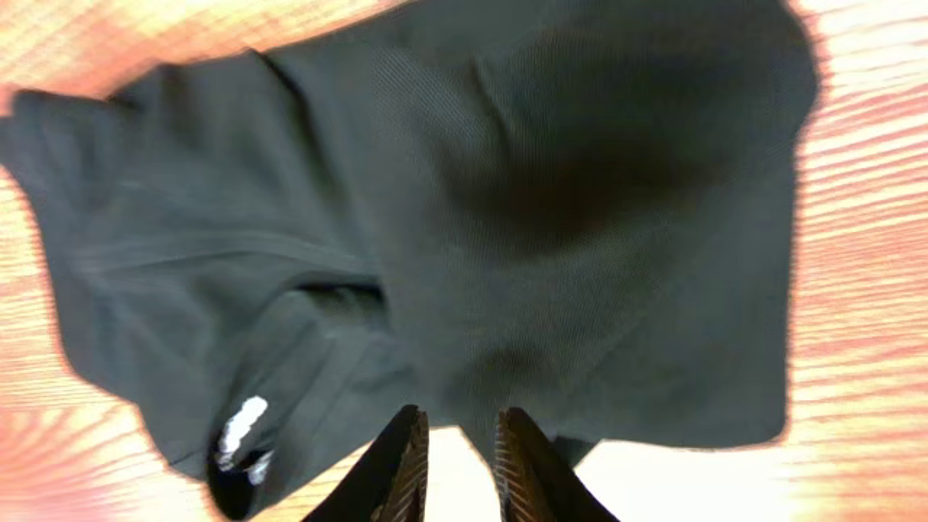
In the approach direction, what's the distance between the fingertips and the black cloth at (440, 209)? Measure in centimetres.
8.0 centimetres
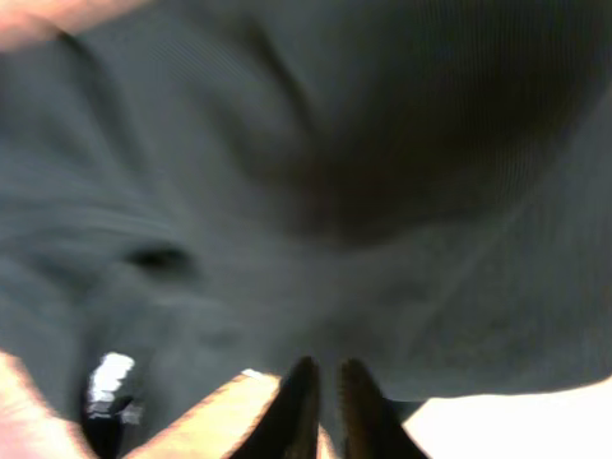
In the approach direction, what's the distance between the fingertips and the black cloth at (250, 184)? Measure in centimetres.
6.8 centimetres
